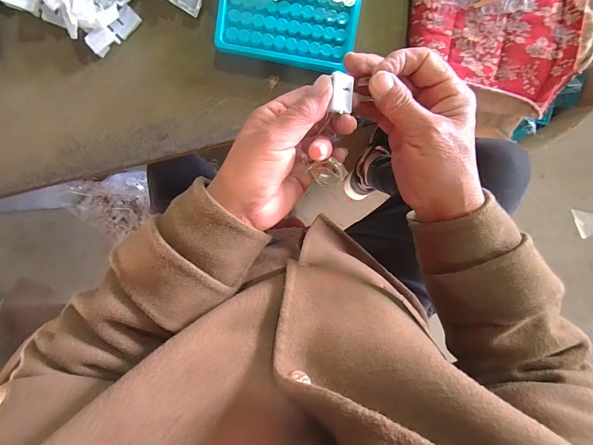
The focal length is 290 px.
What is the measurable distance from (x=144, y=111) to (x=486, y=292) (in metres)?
0.35

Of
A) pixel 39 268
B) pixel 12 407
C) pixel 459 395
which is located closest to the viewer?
pixel 459 395

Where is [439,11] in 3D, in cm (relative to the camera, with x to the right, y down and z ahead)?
(13.7, -20.2, 28.1)

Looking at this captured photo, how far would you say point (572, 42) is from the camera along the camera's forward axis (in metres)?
0.28

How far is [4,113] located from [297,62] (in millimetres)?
293

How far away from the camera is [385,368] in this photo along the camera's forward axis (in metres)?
0.18

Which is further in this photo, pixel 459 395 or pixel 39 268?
pixel 39 268

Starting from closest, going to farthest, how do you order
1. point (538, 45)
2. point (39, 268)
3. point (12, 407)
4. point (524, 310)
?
point (12, 407), point (524, 310), point (538, 45), point (39, 268)

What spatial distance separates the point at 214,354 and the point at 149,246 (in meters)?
0.09

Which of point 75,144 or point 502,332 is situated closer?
point 502,332

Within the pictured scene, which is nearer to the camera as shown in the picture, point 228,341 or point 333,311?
point 228,341

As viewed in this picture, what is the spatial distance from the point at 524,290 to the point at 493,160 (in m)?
0.23

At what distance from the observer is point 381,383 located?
0.583ft

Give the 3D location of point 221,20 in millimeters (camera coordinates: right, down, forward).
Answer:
(-70, -189, 276)

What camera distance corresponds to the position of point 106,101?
29.3 centimetres

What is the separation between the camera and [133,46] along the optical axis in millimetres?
290

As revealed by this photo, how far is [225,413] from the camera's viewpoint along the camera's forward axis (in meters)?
0.18

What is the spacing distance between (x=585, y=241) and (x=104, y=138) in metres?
1.48

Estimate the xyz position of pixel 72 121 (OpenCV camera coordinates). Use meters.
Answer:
(-0.225, -0.101, 0.294)

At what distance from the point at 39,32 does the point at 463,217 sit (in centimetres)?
41.7

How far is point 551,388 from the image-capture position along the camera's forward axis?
0.731 ft

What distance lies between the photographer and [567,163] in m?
1.01

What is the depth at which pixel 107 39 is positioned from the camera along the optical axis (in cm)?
27.9
